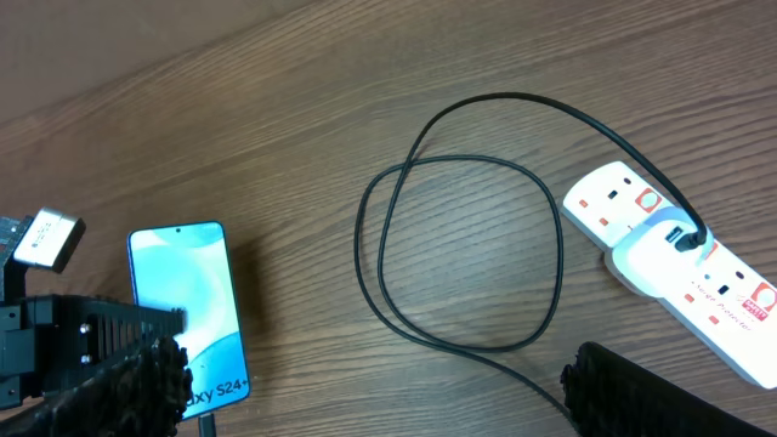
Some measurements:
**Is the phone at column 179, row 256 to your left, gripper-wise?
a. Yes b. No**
a

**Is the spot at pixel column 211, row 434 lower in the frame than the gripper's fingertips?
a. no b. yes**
b

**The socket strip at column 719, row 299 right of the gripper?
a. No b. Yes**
b

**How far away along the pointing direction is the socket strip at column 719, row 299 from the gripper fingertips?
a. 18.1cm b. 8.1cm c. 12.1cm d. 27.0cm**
a

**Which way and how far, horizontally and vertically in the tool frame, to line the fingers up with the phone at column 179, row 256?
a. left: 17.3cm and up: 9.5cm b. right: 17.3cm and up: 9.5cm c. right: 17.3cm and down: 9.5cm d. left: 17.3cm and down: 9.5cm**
d

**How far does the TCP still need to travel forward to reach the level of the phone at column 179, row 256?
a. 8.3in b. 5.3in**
a

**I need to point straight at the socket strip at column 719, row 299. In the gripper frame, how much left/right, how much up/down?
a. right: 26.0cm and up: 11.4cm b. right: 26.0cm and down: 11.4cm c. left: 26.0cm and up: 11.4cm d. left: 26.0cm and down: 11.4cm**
b

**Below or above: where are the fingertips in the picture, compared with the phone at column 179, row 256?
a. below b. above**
a

